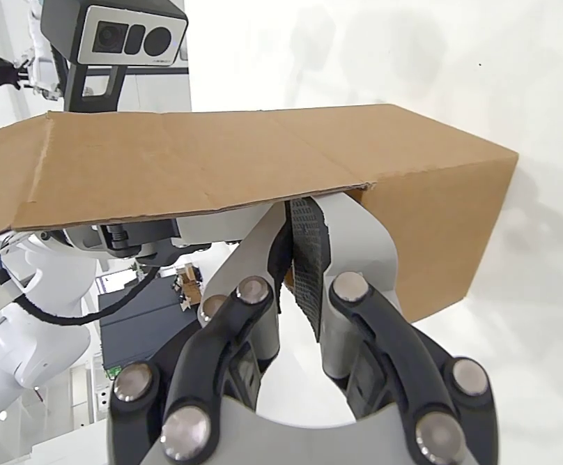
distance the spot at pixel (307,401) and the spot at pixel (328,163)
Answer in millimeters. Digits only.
374

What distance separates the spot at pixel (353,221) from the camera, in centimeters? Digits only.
9.3

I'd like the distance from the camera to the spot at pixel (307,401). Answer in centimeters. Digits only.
40.4

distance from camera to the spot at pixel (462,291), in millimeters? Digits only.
160

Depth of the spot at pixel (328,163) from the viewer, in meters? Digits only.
0.104

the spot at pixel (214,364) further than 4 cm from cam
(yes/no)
Yes.

